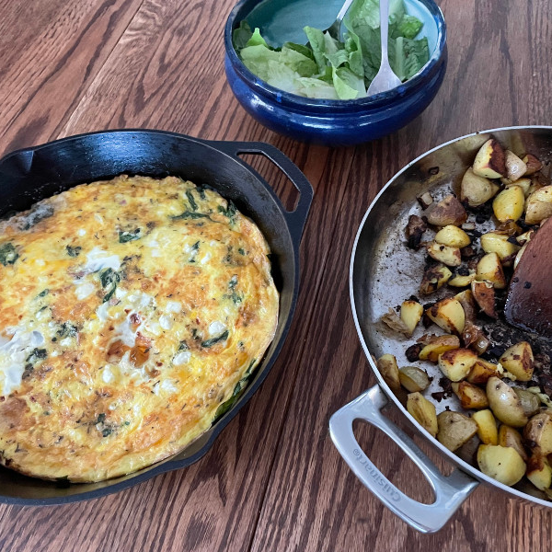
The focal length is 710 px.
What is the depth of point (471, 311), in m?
0.597
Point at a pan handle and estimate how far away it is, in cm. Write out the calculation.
Position in the image: (380, 483)
Edges: (339, 409), (450, 516)
Span in pixels = sqrt((450 - 339)^2 + (516 - 409)^2) = 154 px
Physical span ≈ 10.2 cm
Distance from the camera = focal length * physical span / span in pixels = 710 * 10.2 / 154 = 47.0 cm
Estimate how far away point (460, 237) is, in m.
0.630
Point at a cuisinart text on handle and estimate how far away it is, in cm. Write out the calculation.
Position in the image: (377, 476)
Edges: (353, 449), (398, 499)
Span in pixels = sqrt((398 - 353)^2 + (499 - 449)^2) = 67 px
Physical span ≈ 4.4 cm
Distance from the camera = focal length * physical span / span in pixels = 710 * 4.4 / 67 = 46.6 cm
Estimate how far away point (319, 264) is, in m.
0.661
